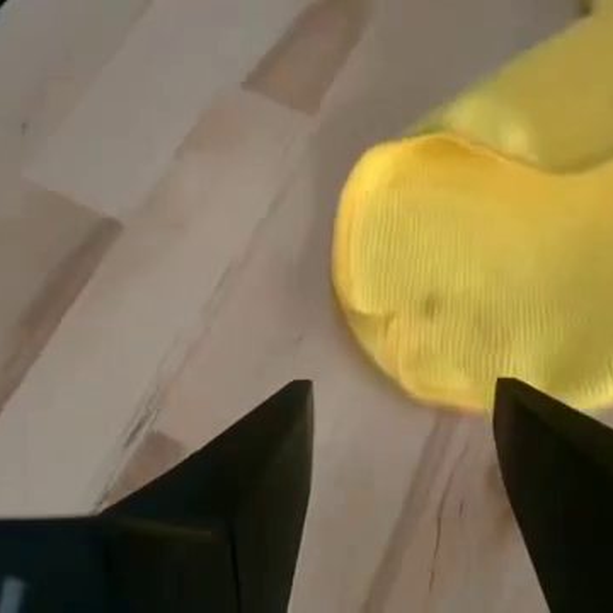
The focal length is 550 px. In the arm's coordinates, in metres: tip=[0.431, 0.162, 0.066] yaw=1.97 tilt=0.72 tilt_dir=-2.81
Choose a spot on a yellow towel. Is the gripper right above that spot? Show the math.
Yellow towel: pixel (542, 222)
Going straight down, the gripper lands at: (379, 446)
Gap right in the picture ≈ 0.059 m
Gap up in the picture ≈ 0.079 m
Picture right, in the arm's axes = (cos(yaw), sin(yaw)) = (cos(1.97), sin(1.97)) = (-0.389, 0.921)
Picture up, in the arm's axes = (-sin(yaw), cos(yaw)) = (-0.921, -0.389)
Move = gap right * picture right + gap up * picture up = 0.059 * (-0.389, 0.921) + 0.079 * (-0.921, -0.389) = (-0.096, 0.024) m
New position = tip + move = (0.431, 0.162) + (-0.096, 0.024) = (0.335, 0.186) m
Distance to move = sqrt((-0.096)^2 + 0.024^2) = 0.099 m
Lined up (within 0.02 m)? 0.099 >= 0.02, so no
